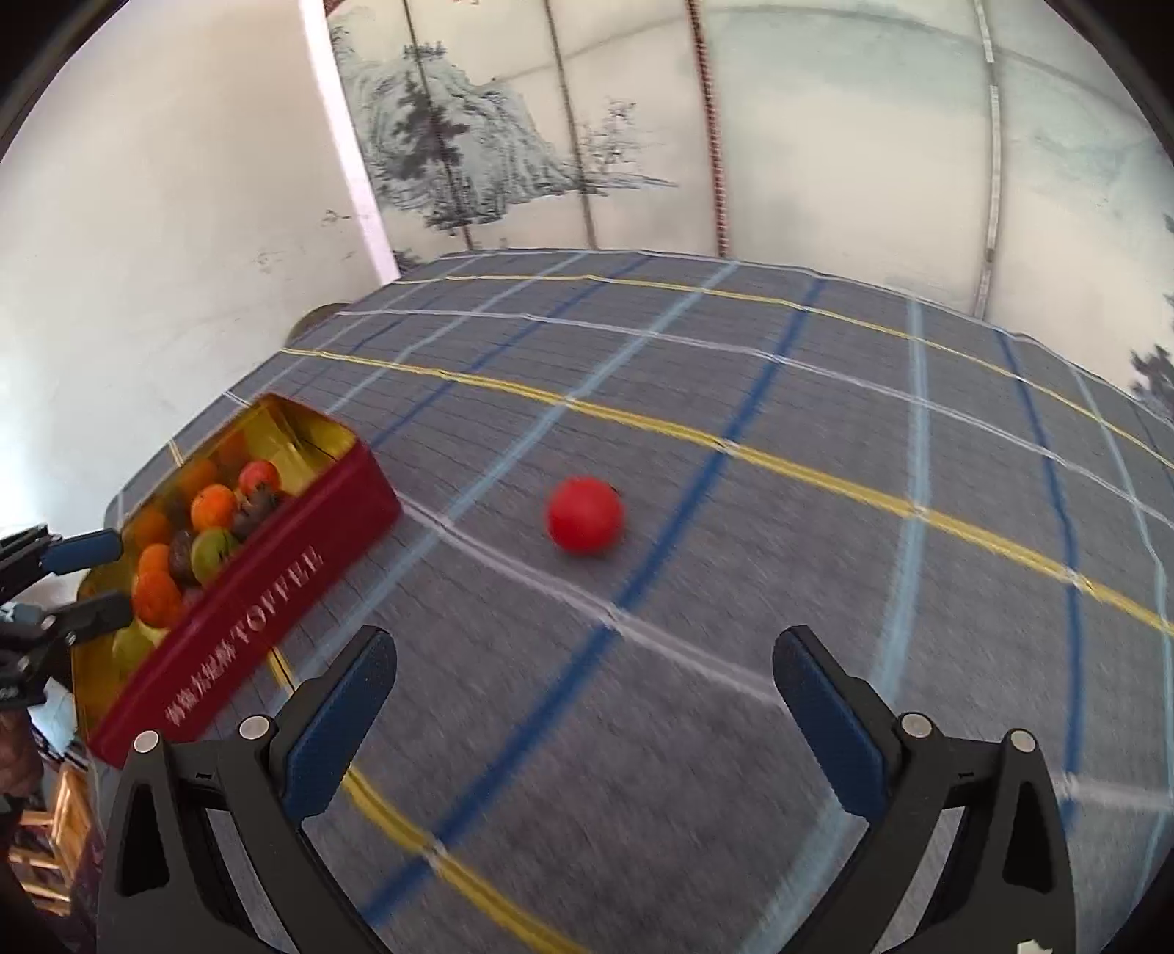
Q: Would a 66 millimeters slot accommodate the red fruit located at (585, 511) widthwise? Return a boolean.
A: True
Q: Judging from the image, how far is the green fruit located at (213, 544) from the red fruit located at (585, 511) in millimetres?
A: ~212 millimeters.
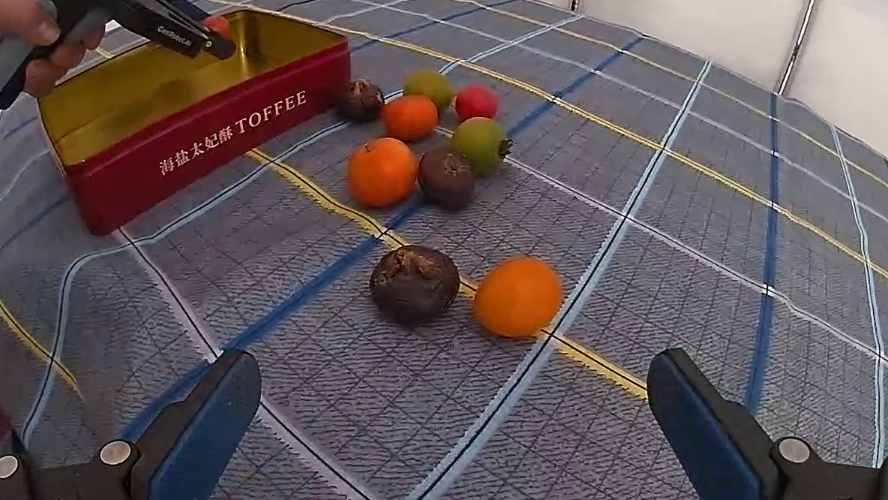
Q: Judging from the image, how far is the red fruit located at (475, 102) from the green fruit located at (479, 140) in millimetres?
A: ~66 millimeters.
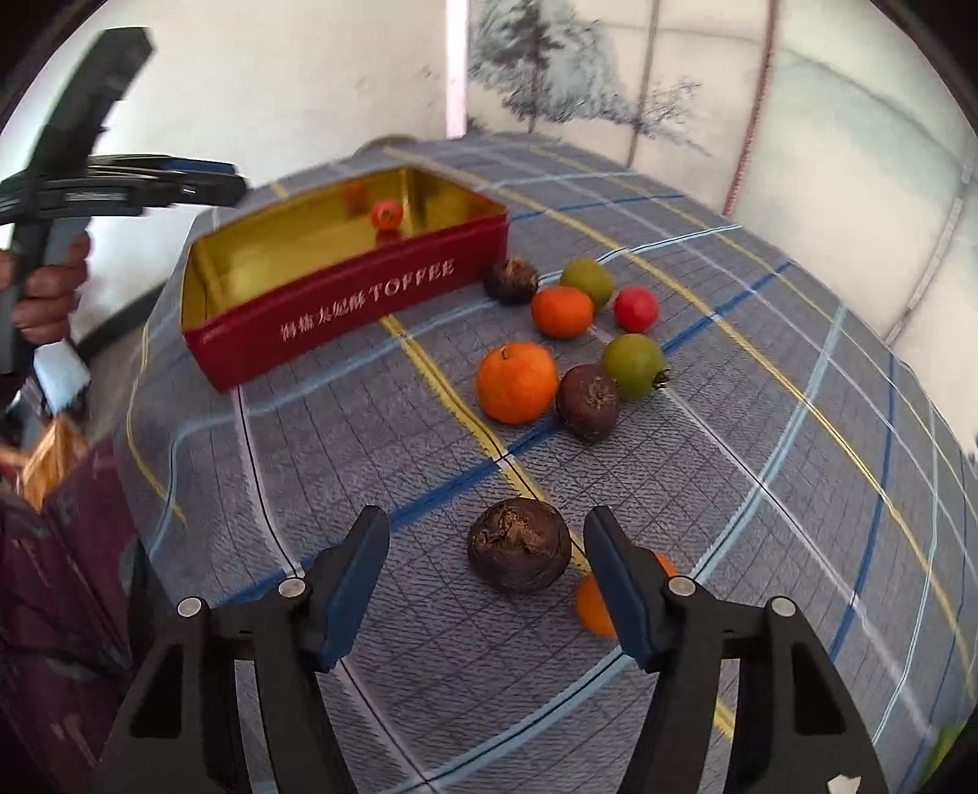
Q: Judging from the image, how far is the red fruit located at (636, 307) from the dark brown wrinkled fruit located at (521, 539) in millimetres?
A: ~172 millimeters.
